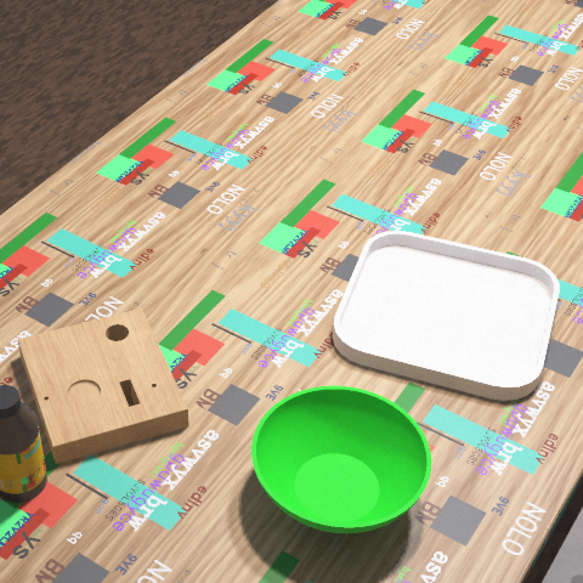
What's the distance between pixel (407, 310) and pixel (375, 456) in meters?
0.230
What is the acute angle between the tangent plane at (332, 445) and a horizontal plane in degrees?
41
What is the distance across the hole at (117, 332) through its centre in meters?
0.026
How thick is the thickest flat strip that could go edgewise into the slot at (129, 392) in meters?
0.012
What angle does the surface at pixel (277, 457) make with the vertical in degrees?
42
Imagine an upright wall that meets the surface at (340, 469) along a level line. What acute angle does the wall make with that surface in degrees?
90
